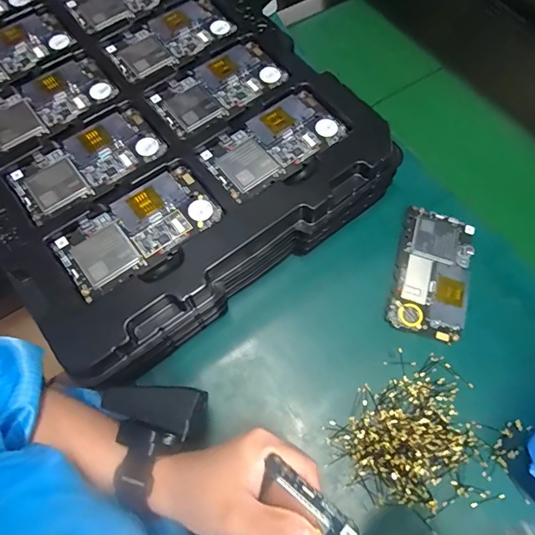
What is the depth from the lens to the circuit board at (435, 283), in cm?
36.8
